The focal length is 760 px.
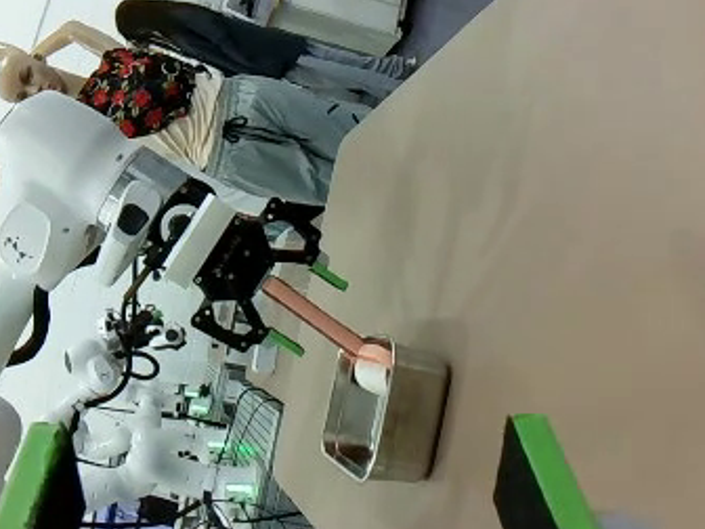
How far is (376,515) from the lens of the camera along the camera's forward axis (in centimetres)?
72.6

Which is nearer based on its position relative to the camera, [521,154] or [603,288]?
[603,288]

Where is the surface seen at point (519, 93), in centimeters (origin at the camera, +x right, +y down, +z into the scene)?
(14.5, -14.6, 63.4)

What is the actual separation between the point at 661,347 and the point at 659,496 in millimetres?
80

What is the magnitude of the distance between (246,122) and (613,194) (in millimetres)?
1573

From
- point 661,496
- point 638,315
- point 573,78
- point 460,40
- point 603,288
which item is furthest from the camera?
point 460,40

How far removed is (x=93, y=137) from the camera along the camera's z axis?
0.639 meters

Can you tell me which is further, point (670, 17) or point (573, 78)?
point (573, 78)

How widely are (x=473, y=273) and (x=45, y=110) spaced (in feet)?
1.339

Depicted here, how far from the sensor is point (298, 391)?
3.904 feet

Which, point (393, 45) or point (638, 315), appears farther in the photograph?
point (393, 45)

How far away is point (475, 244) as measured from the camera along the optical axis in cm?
65.6

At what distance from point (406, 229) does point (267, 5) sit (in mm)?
3658

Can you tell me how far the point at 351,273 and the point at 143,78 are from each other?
3.952ft

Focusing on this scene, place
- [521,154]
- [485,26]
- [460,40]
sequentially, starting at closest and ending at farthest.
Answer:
[521,154] → [485,26] → [460,40]

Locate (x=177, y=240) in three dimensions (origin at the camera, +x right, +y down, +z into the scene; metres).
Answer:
(-0.144, -0.020, 0.615)

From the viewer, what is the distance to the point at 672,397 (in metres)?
0.365

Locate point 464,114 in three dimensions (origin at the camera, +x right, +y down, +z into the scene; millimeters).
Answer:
(114, -150, 749)

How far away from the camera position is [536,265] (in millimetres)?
544

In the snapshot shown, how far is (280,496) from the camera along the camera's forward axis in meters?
2.100

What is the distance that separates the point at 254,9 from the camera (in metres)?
4.366

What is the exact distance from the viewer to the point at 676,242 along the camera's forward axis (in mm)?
390

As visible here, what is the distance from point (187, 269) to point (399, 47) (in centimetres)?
396.7
